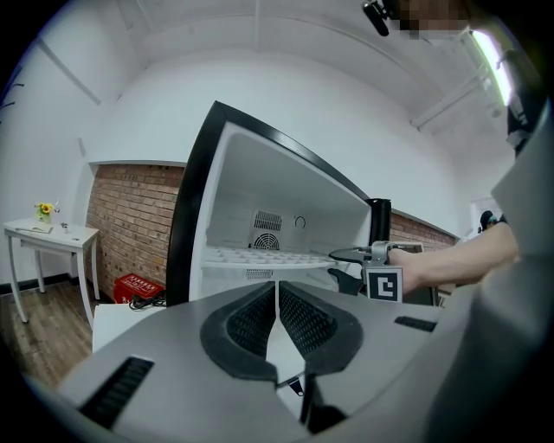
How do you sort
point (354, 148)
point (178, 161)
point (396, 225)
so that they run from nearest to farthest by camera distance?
point (178, 161), point (354, 148), point (396, 225)

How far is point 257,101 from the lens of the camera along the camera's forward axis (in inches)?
31.20

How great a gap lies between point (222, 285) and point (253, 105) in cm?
113.4

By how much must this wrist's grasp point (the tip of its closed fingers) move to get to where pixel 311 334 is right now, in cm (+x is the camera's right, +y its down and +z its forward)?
(1.4, 2.1, -4.3)

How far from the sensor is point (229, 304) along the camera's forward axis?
7.0cm

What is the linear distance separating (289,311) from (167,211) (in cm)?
106.6

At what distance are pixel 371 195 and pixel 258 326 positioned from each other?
1077 millimetres

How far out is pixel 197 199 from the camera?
10.2cm

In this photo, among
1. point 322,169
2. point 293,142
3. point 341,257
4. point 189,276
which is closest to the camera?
point 189,276

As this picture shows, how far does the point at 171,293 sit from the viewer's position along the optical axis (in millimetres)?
89

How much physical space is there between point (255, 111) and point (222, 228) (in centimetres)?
94.5

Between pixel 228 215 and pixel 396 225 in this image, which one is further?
pixel 396 225

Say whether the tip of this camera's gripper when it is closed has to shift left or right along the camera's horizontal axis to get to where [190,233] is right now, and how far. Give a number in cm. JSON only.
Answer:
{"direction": "left", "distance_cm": 8.1}

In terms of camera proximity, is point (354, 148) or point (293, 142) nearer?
point (293, 142)

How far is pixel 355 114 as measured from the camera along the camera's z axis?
0.88 meters

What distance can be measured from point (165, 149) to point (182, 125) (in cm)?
21.5

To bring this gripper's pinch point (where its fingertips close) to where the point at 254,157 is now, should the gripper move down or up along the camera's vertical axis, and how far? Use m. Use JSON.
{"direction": "up", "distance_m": 0.138}

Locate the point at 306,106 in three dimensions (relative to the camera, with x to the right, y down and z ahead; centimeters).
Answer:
(24.1, -90.0, 83.2)

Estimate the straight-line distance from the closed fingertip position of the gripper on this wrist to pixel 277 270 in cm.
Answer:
31.1

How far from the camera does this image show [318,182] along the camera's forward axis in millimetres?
217

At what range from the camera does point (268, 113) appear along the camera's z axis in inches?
31.21

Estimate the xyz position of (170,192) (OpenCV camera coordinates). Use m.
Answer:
(-0.783, -0.202, 0.796)

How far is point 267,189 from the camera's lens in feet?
0.96

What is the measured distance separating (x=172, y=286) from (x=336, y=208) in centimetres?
37.6

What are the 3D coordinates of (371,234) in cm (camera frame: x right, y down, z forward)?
(25.4, 4.0, 30.2)

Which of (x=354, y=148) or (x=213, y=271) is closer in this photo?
(x=213, y=271)

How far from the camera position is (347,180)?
0.760ft
